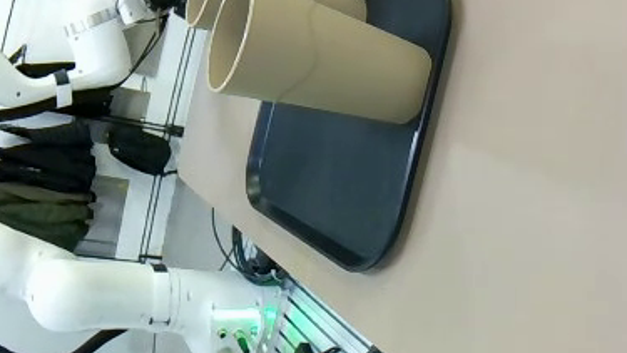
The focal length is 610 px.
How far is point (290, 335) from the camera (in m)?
0.94
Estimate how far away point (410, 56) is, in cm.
44.8
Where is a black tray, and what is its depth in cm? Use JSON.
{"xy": [330, 174], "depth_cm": 59.0}
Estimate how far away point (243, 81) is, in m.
0.40
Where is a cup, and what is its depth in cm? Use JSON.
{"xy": [281, 47], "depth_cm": 38.8}
